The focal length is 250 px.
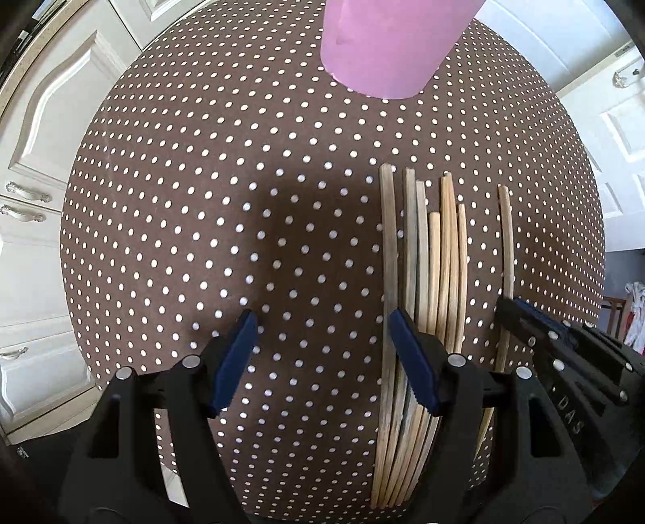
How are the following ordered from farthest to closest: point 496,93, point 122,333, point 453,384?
1. point 496,93
2. point 122,333
3. point 453,384

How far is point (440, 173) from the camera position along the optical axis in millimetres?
131

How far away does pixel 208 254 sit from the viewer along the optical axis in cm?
11.7

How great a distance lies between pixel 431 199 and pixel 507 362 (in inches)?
5.11

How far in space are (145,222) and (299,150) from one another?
3.80 inches

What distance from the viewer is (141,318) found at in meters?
0.11

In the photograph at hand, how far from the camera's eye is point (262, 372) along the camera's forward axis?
0.378ft

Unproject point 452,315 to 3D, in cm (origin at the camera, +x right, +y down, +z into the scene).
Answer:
(7.1, 3.6, 12.2)

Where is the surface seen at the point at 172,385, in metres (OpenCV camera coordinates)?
(-0.047, 0.042, 0.058)

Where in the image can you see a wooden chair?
(617,319)

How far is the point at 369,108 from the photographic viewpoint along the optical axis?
13.0 centimetres

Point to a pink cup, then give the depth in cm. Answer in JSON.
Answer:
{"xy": [387, 44], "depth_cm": 8.9}

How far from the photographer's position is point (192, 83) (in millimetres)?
123

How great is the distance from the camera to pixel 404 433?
11.4cm

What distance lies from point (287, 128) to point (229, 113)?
38 millimetres

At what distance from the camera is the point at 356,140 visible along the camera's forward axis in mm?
128

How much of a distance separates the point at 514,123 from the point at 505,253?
0.12 metres

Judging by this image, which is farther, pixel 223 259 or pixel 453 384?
pixel 223 259

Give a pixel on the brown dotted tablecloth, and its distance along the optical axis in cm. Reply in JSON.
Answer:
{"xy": [202, 202], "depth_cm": 11.9}

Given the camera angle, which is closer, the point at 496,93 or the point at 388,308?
the point at 388,308
